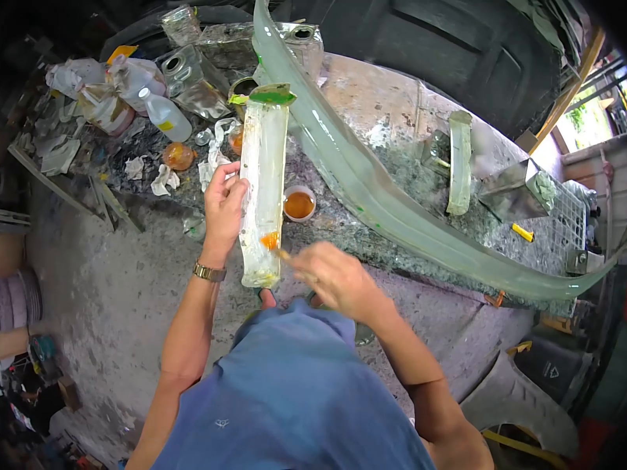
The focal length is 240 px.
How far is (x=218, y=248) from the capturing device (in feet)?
1.026

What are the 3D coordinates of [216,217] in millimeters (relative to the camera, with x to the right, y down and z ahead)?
(-132, -24, 309)

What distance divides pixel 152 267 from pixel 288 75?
1561 mm

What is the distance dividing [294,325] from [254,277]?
0.152 m

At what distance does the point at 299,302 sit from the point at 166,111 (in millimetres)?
650

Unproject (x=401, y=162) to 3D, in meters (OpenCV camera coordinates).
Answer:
(0.271, -0.223, 0.684)

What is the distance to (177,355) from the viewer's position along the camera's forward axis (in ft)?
0.928

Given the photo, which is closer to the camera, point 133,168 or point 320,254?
point 320,254

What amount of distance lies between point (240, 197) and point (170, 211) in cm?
149.1

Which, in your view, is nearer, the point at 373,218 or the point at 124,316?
the point at 373,218

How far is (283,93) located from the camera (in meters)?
0.354

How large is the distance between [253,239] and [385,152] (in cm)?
52.6

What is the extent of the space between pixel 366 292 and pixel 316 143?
1.201 ft

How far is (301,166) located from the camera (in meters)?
0.669

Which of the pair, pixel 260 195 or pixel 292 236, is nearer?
pixel 260 195

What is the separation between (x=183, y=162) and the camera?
0.614 meters

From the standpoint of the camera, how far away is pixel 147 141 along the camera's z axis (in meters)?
0.636

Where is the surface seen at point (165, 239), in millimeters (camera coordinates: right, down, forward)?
(-1037, 30, 1465)

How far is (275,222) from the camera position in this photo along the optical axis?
0.363 m

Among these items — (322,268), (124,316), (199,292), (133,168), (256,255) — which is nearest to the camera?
(322,268)

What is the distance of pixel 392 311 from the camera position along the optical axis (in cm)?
30.4

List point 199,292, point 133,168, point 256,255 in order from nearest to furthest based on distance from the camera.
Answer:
point 199,292 → point 256,255 → point 133,168

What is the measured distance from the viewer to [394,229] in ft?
2.037
